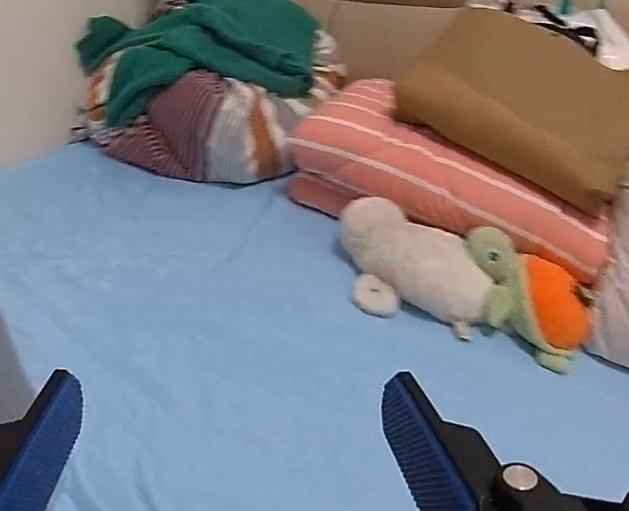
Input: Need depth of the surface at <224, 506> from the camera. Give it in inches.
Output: 17.7
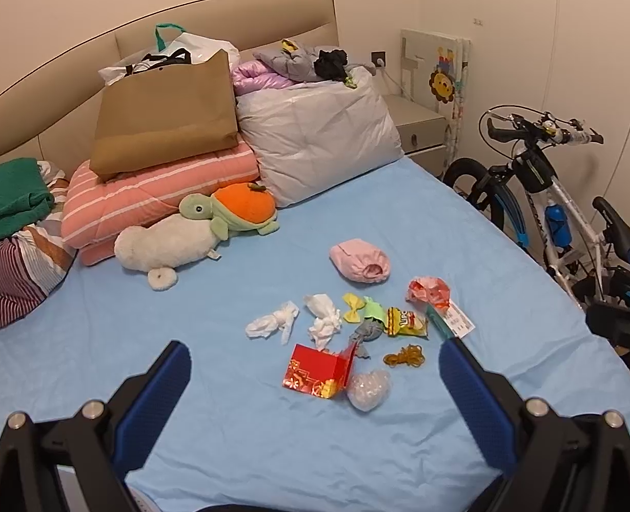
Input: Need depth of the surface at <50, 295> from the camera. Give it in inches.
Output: 28.4
